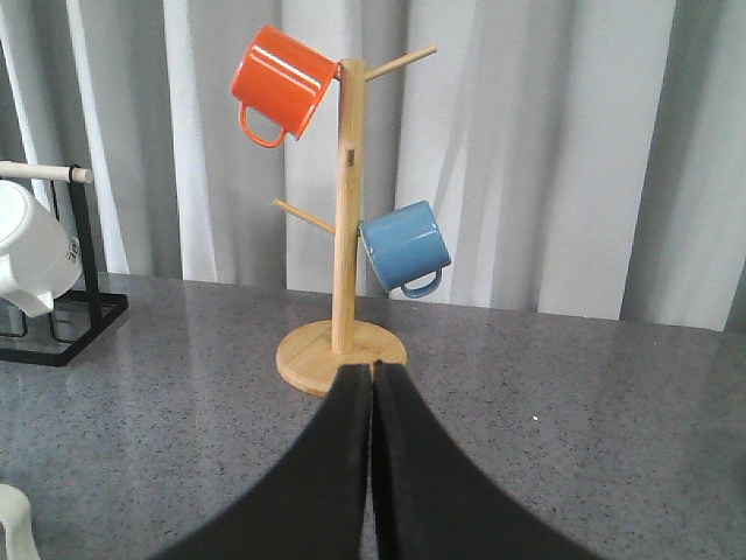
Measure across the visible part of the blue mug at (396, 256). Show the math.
Physical size ≈ 6.7 cm
Endpoints: (372, 267), (441, 239)
Apparent size = √((441 − 372)² + (267 − 239)²) = 74 px
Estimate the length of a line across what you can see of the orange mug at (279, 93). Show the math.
Physical size ≈ 6.8 cm
Endpoints: (238, 70), (312, 111)
Apparent size = √((312 − 238)² + (111 − 70)²) = 85 px
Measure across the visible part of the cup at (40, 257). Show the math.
Physical size ≈ 10.0 cm
Endpoints: (40, 203), (40, 314)
Apparent size = 314 − 203 = 111 px
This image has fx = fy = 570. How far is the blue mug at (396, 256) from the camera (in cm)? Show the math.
Distance from the camera = focal length × physical size / apparent size = 570 × 6.7 / 74 = 51.6 cm
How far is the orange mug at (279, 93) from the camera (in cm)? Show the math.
Distance from the camera = focal length × physical size / apparent size = 570 × 6.8 / 85 = 45.6 cm
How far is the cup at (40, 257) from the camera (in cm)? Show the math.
Distance from the camera = focal length × physical size / apparent size = 570 × 10.0 / 111 = 51.4 cm
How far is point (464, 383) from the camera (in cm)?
55.4
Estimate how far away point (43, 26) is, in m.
0.661
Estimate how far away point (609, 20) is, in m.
0.557
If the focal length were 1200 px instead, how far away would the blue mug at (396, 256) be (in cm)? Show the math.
Distance from the camera = focal length × physical size / apparent size = 1200 × 6.7 / 74 = 108.6 cm
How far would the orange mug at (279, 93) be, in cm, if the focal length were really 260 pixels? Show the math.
Distance from the camera = focal length × physical size / apparent size = 260 × 6.8 / 85 = 20.8 cm
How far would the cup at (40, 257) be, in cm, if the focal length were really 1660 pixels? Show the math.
Distance from the camera = focal length × physical size / apparent size = 1660 × 10.0 / 111 = 149.5 cm
